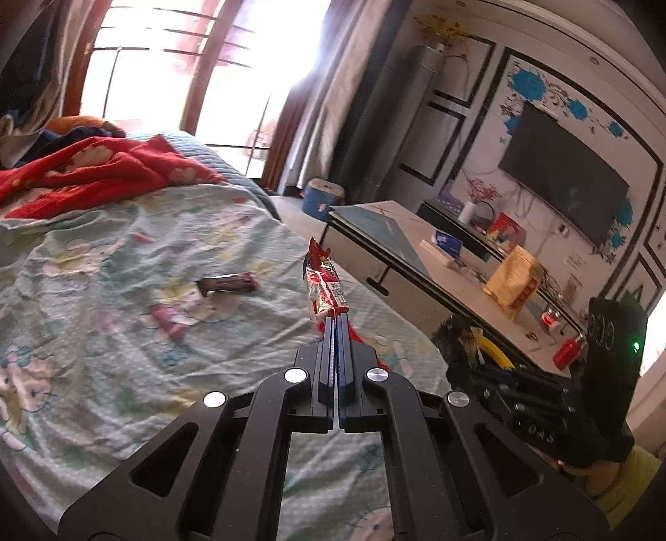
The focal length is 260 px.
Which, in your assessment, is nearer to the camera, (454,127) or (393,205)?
(393,205)

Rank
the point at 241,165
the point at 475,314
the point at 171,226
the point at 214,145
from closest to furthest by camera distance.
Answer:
the point at 171,226
the point at 475,314
the point at 214,145
the point at 241,165

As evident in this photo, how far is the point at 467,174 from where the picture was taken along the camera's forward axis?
208.0 centimetres

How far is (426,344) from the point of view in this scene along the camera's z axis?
33.2 cm

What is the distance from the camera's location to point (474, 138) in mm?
1944

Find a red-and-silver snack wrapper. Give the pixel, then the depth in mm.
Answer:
(325, 285), 160 mm

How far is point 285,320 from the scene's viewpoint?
279 mm

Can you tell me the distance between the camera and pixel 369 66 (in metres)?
1.59

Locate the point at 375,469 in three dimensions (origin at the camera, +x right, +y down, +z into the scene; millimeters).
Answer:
(36, 174, 166)

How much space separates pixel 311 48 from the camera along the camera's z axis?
1465 mm

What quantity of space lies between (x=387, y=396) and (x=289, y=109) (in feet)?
7.04

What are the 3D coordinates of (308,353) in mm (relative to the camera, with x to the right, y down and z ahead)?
(-10, 35, 97)

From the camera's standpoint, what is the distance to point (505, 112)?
5.485 ft

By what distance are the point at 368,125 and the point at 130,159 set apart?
2.18m

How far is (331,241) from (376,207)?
0.39m

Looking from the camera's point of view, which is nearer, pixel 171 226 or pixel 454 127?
pixel 171 226

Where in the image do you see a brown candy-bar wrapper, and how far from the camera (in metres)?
(228, 283), 0.273 metres

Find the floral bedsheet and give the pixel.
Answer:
(104,316)

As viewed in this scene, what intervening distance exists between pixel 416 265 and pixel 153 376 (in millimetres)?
872

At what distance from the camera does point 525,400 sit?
11.2cm
